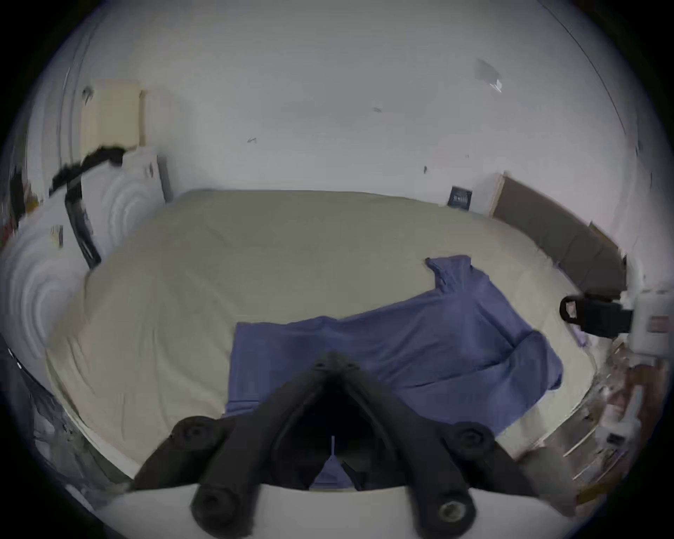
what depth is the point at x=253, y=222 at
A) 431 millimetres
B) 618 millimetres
B) 618 millimetres
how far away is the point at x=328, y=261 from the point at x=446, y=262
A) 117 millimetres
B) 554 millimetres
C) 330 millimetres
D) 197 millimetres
C) 330 millimetres
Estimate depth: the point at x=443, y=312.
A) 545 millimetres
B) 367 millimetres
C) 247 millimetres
B) 367 millimetres
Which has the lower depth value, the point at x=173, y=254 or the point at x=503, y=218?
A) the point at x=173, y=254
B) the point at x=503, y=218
A) the point at x=173, y=254
